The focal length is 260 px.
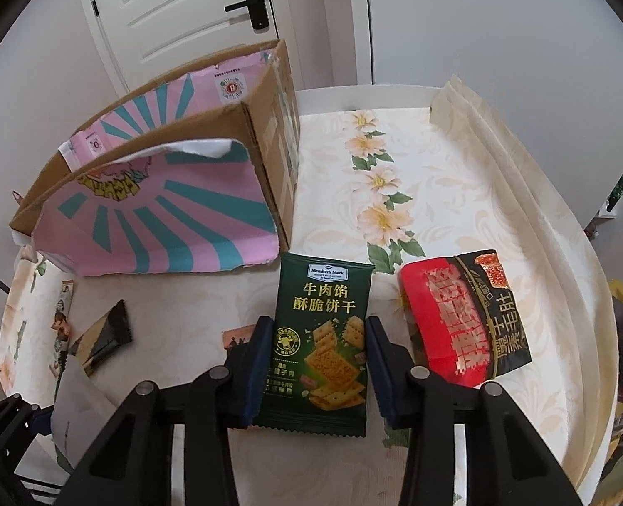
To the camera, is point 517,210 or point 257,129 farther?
point 517,210

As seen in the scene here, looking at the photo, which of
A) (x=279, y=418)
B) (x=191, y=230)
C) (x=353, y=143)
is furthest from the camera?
(x=353, y=143)

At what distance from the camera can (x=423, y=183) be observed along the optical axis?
0.609 ft

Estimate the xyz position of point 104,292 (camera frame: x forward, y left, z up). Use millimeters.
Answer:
(171, 186, -34)

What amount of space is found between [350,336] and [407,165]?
159 mm

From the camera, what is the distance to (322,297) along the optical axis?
12.3 cm

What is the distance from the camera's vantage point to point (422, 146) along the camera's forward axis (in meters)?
0.214

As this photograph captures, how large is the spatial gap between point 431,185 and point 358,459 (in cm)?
19.4

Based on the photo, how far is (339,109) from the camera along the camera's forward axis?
0.825ft

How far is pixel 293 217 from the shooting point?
0.182 m

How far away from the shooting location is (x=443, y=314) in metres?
0.112

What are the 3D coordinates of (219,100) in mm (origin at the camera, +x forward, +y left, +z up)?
(216, 94, 156)

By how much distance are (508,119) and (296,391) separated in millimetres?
433

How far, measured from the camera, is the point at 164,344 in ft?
0.455

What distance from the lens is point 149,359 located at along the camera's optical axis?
13.4 centimetres

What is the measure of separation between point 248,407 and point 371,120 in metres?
0.273

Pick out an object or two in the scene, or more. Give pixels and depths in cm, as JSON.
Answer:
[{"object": "pink-and-teal cardboard box", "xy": [163, 220], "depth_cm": 13.1}, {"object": "small orange sachet", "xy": [238, 336], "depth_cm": 13.6}, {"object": "red-and-black snack bag", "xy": [462, 321], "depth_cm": 10.6}, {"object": "green cracker bag", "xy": [323, 346], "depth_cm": 11.1}]

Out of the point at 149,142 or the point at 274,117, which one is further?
the point at 274,117
